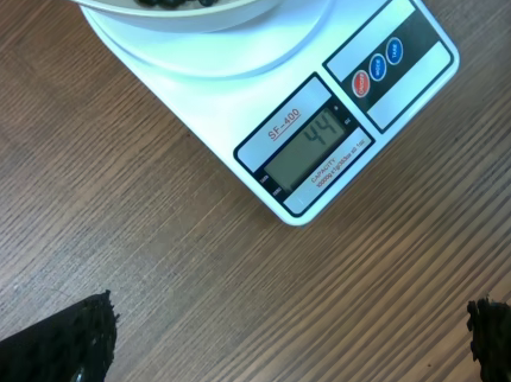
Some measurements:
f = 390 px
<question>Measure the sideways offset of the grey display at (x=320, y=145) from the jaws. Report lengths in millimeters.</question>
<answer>right: 11</answer>
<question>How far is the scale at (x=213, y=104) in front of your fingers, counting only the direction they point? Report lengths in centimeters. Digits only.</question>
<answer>13.9</answer>
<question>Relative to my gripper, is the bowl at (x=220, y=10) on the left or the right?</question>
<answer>left</answer>
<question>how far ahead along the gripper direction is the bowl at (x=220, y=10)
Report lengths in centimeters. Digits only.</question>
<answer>7.7</answer>
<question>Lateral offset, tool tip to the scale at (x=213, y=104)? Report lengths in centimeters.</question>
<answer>left: 4.9</answer>
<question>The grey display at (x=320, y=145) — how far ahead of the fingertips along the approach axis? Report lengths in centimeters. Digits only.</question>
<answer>14.3</answer>
